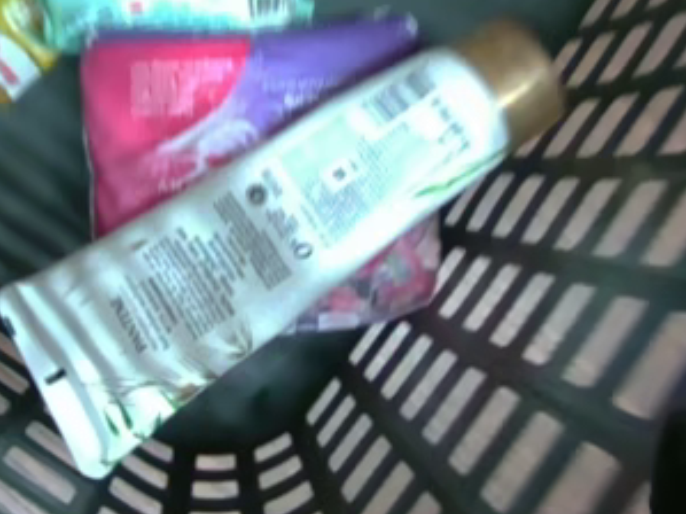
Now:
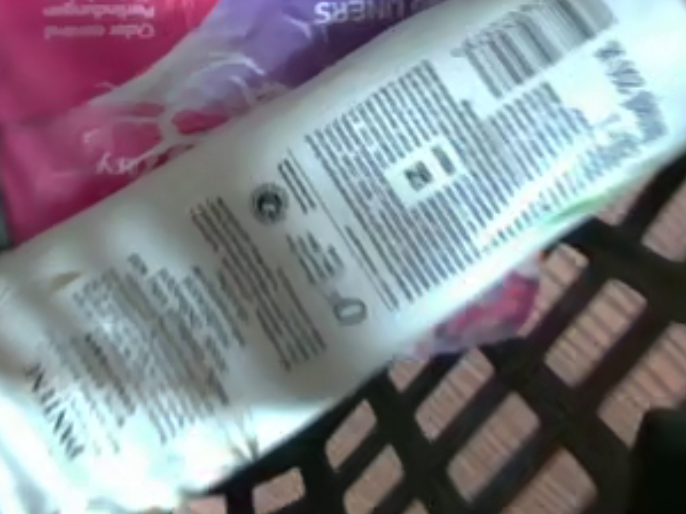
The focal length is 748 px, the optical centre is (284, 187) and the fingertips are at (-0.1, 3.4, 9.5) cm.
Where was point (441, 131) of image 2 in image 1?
[350, 150]
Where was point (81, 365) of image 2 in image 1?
[146, 297]
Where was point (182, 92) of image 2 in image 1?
[209, 142]
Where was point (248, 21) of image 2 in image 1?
[246, 104]
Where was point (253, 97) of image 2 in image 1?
[248, 145]
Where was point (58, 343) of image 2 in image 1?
[132, 284]
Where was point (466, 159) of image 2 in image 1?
[363, 164]
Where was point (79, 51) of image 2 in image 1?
[151, 123]
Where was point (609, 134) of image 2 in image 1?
[439, 146]
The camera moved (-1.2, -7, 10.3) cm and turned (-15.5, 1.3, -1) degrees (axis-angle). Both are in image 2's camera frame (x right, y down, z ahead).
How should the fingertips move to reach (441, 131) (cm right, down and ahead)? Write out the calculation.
In image 1: (350, 150)
Lens distortion: small
Corrected for the turn = (350, 150) rotated by (15.5, -1.3, 1) degrees = (338, -59)
Disparity in y = -59 - 131 = -190 px
Pixels from centre = -59 - 187 = -246 px
Depth = (focal length * move down - pixels from centre * move ahead) / disparity = (748 * (-7) - (-246) * 10.3) / (-190) = (-5236 - (-2533.8)) / (-190) = -2702.2 / (-190) = 14.2 cm
Right of the camera = (x - centre x) * depth / focal length = (441 - 284) * 14.2 / 748 = 3.0 cm
Down from the camera = (y - centre y) * depth / focal length = (131 - 187) * 14.2 / 748 = -1.1 cm
Offset = (right, down, depth) - fingertips = (3.0, -1.1, 14.2) - (-0.1, 3.4, 9.5) = (3.1, -4.5, 4.7) cm
Between the fingers? no
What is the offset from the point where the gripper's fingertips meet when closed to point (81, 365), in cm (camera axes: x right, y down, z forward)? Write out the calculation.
In image 1: (146, 297)
Lens distortion: small
Corrected for the turn = (146, 297) rotated by (15.5, -1.3, 1) degrees = (129, 91)
Disparity in y = 91 - 365 = -274 px
Pixels from centre = 91 - 187 = -96 px
Depth = (focal length * move down - pixels from centre * move ahead) / disparity = (748 * (-7) - (-96) * 10.3) / (-274) = (-5236 - (-988.8)) / (-274) = -4247.2 / (-274) = 15.5 cm
Right of the camera = (x - centre x) * depth / focal length = (81 - 284) * 15.5 / 748 = -4.2 cm
Down from the camera = (y - centre y) * depth / focal length = (365 - 187) * 15.5 / 748 = 3.7 cm
Offset = (right, down, depth) - fingertips = (-4.2, 3.7, 15.5) - (-0.1, 3.4, 9.5) = (-4.1, 0.3, 6.0) cm
Between the fingers? no
